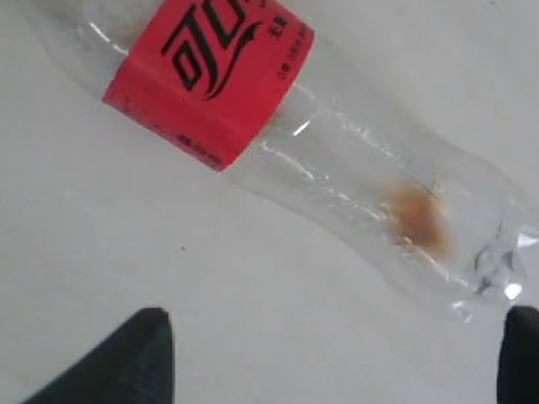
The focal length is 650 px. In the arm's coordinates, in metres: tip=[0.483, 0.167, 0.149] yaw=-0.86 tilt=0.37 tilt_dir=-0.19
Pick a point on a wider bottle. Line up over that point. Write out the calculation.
Wider bottle: pixel (164, 32)
Going straight down, the gripper lands at: (229, 211)
Error right in the picture ≈ -0.027 m
Error up in the picture ≈ 0.064 m
Picture right, in the arm's axes = (cos(yaw), sin(yaw)) = (cos(-0.86), sin(-0.86)) = (0.652, -0.758)
Picture up, in the arm's axes = (-sin(yaw), cos(yaw)) = (0.758, 0.652)
Move = error right · picture right + error up · picture up = -0.027 · (0.652, -0.758) + 0.064 · (0.758, 0.652) = (0.031, 0.062) m
Goal = tip + move = (0.483, 0.167) + (0.031, 0.062) = (0.514, 0.229) m
Length of the move = √(0.031² + 0.062²) = 0.069 m
Lined up to begin with (within 0.02 m)? 0.069 ≥ 0.02, so no
